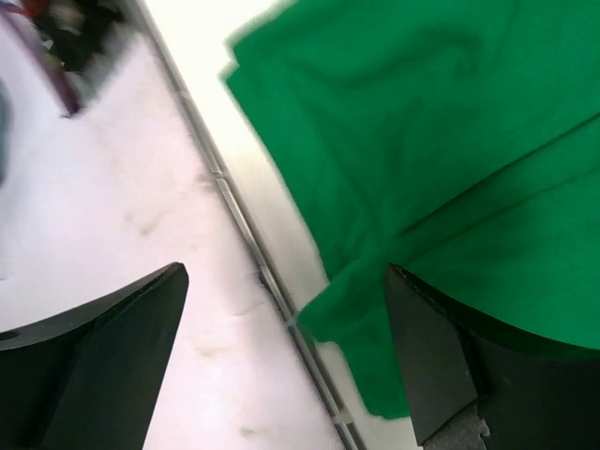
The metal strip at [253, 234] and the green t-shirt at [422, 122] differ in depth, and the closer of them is the green t-shirt.
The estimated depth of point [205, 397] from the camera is 27.8 cm.
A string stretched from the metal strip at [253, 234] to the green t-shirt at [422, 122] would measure 11.2 cm.
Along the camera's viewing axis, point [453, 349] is 8.3 cm out.
